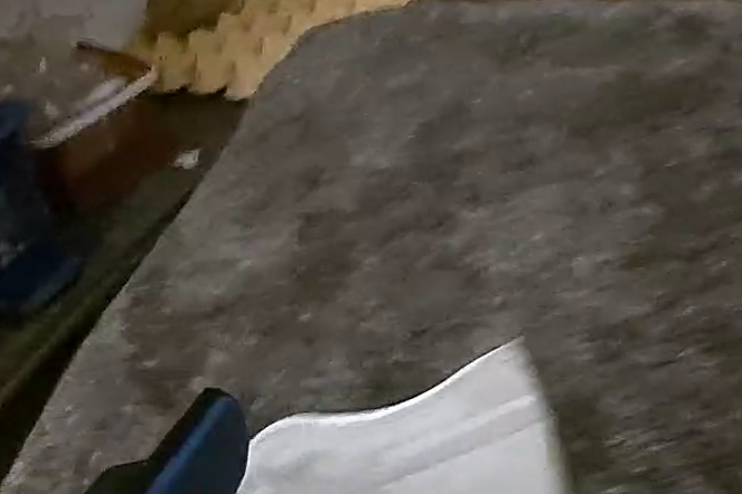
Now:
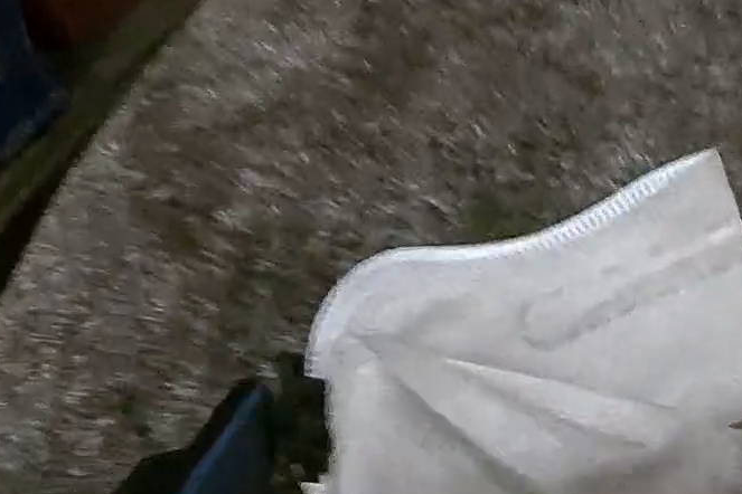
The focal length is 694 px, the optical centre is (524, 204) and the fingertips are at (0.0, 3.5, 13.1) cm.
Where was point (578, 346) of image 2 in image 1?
[407, 483]
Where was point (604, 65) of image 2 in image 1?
[487, 263]
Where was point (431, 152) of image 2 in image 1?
[347, 338]
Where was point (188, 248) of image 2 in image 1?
[168, 406]
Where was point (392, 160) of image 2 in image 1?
[317, 344]
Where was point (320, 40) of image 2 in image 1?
[272, 244]
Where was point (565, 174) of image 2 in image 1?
[442, 358]
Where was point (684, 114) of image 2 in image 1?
[543, 304]
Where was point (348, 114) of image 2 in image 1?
[288, 307]
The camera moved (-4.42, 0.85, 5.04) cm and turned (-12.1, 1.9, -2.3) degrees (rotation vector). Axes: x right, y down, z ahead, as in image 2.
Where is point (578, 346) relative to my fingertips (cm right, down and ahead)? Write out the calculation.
Same point in image 1: (407, 483)
Lens distortion: large, but it mostly cancels out here
Without the rotation = (407, 483) rotated by (12.1, -1.9, 2.3) degrees = (383, 320)
Parallax in x = 383 − 578 = -195 px
Pixels from centre = 383 − 524 = -141 px
Depth = (focal length × move right − pixels from centre × move ahead) ÷ parallax = (694 × (-4.42) − (-141) × 5.04) ÷ (-195) = (-3067.48 − (-710.64)) ÷ (-195) = -2356.84 ÷ (-195) = 12.1 cm
Right of the camera = (x − centre x) × depth ÷ focal length = (578 − 524) × 12.1 ÷ 694 = 0.9 cm
Down from the camera = (y − centre y) × depth ÷ focal length = (346 − 204) × 12.1 ÷ 694 = 2.5 cm
Offset = (right, down, depth) − fingertips = (0.9, 2.5, 12.1) − (0.0, 3.5, 13.1) = (0.9, -1.0, -1.0) cm
Between the fingers? maybe
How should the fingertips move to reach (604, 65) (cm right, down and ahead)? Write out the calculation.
Same point in image 1: (487, 263)
Lens distortion: small
Without the rotation = (487, 263) rotated by (12.1, -1.9, 2.3) degrees = (464, 114)
Parallax in x = 464 − 604 = -140 px
Pixels from centre = 464 − 524 = -60 px
Depth = (focal length × move right − pixels from centre × move ahead) ÷ parallax = (694 × (-4.42) − (-60) × 5.04) ÷ (-140) = (-3067.48 − (-302.4)) ÷ (-140) = -2765.08 ÷ (-140) = 19.8 cm
Right of the camera = (x − centre x) × depth ÷ focal length = (604 − 524) × 19.8 ÷ 694 = 2.3 cm
Down from the camera = (y − centre y) × depth ÷ focal length = (65 − 204) × 19.8 ÷ 694 = -4.0 cm
Offset = (right, down, depth) − fingertips = (2.3, -4.0, 19.8) − (0.0, 3.5, 13.1) = (2.3, -7.5, 6.7) cm
Between the fingers? no
